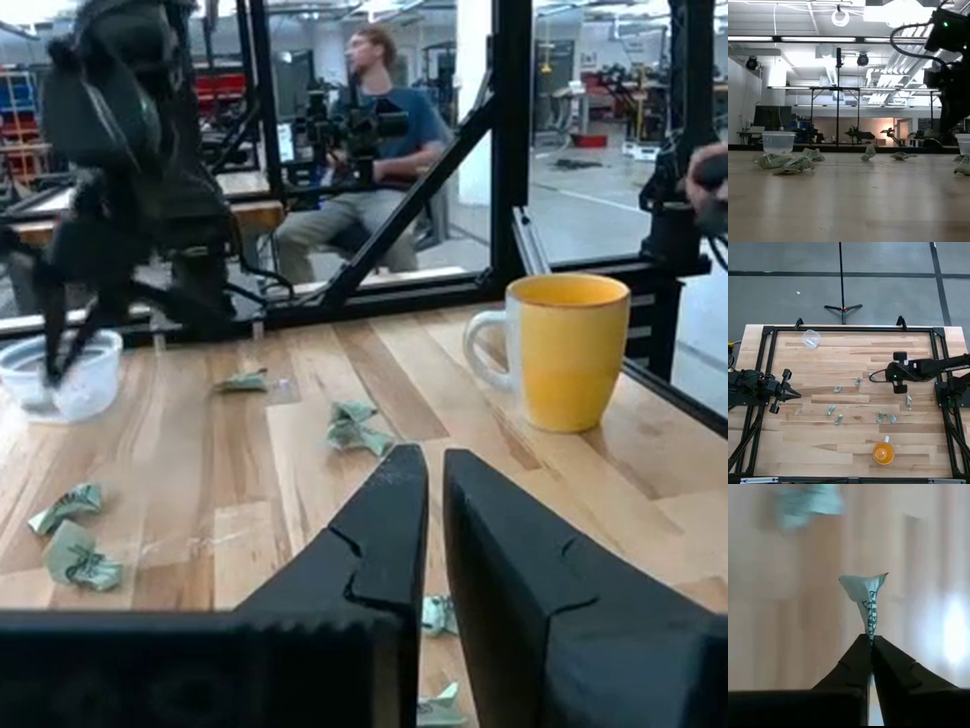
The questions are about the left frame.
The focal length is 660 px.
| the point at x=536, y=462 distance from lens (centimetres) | 45 |
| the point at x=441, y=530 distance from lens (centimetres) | 38 |
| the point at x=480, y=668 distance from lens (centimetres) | 8 |
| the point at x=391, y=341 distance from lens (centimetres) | 69 |
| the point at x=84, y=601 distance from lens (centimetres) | 35 |
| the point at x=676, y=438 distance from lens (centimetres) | 47 |
